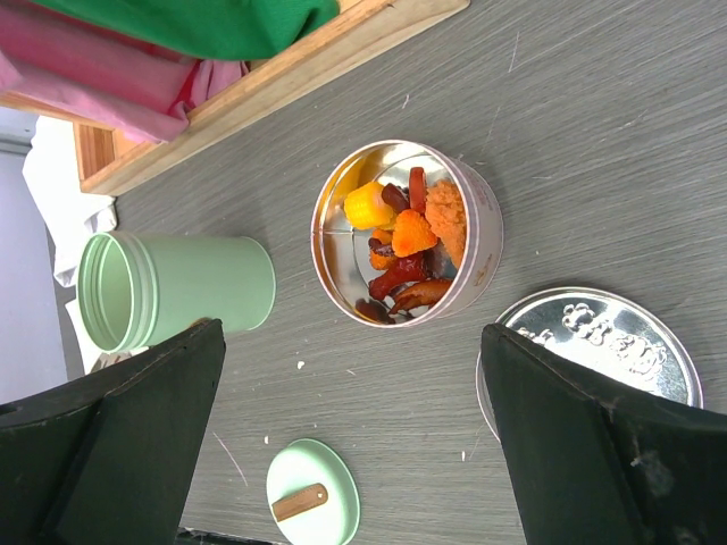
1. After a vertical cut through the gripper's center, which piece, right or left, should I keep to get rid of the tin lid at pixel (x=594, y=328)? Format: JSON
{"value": "left"}
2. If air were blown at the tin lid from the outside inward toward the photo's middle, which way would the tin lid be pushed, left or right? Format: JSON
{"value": "left"}
